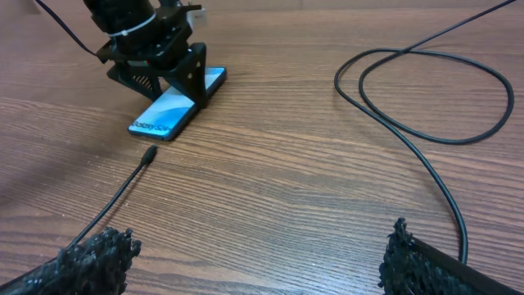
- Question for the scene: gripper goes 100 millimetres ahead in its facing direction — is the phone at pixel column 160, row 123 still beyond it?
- Yep
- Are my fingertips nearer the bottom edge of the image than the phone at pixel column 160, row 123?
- Yep
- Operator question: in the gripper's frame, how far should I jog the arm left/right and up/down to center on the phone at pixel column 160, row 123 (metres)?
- Left: 0.129 metres / down: 0.044 metres
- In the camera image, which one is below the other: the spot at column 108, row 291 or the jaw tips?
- The spot at column 108, row 291
